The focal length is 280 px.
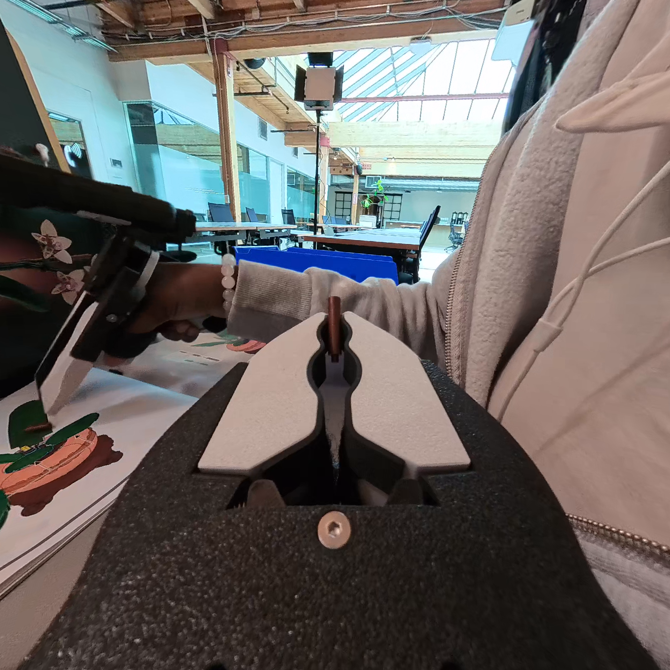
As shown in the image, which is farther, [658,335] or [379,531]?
[658,335]

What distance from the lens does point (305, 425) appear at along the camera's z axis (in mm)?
73

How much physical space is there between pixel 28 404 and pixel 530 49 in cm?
77.7

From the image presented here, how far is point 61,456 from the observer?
0.640ft

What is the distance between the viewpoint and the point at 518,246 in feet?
0.605

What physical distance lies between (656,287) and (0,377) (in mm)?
457

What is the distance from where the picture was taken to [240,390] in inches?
3.33

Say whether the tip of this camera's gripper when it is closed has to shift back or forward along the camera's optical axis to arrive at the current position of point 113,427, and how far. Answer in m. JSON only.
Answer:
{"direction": "forward", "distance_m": 0.078}

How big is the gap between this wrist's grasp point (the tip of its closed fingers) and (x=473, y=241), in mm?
150

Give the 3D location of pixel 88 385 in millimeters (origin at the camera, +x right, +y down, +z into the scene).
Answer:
(-236, 48, 268)

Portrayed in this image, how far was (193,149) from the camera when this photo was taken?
15.719 feet

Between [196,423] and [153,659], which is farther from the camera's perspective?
[196,423]

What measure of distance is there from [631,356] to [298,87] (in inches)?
99.47

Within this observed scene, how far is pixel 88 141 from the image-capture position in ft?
12.916

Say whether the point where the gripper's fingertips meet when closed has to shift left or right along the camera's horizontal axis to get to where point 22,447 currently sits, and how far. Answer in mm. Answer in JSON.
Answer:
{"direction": "left", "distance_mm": 222}

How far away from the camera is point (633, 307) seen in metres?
0.128

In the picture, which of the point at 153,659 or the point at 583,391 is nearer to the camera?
the point at 153,659

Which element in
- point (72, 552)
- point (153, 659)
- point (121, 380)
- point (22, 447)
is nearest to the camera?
point (153, 659)

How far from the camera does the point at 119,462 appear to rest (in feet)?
0.635

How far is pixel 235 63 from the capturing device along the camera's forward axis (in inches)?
162.28

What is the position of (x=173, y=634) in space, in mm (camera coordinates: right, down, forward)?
(-23, 42, 39)

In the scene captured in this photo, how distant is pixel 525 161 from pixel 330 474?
0.244 meters

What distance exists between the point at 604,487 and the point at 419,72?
6.661m

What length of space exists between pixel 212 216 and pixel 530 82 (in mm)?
3878

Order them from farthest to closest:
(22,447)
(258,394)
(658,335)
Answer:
1. (22,447)
2. (658,335)
3. (258,394)

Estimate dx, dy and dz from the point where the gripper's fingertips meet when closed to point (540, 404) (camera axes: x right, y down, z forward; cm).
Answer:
(12.2, 5.0, 2.2)

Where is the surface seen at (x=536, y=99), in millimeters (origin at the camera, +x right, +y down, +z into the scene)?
(306, -358, 428)
